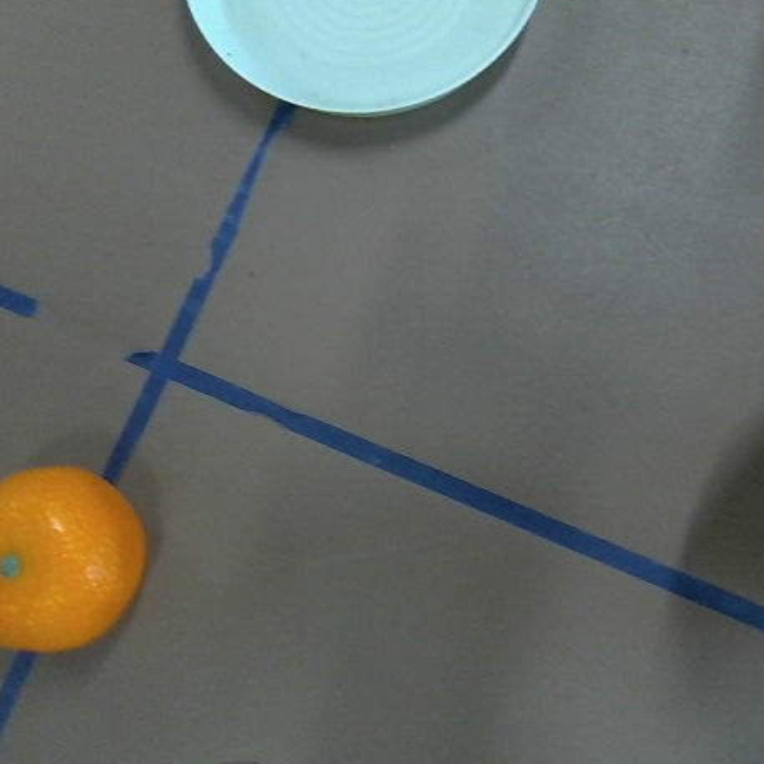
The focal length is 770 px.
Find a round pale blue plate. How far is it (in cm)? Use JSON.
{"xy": [348, 37], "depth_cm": 39.4}
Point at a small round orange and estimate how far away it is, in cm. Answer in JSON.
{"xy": [47, 550], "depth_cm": 30.5}
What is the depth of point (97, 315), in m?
0.379
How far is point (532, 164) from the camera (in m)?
0.378
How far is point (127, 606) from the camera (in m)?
0.354
